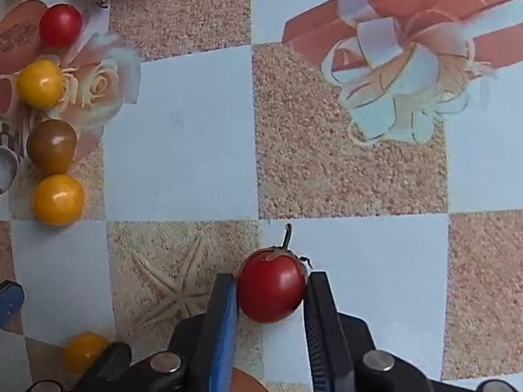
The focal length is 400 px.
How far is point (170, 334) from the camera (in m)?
0.148
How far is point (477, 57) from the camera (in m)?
0.120
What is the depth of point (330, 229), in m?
0.134
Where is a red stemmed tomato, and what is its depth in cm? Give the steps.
Position in the image: (271, 285)
Opposite edges: (253, 253), (298, 307)
Size in pixels = sqrt((298 - 253)^2 + (307 - 253)^2) = 70 px
True size ≈ 2.1 cm
Depth = focal length * true size / size in pixels = 400 * 2.1 / 70 = 12.0 cm
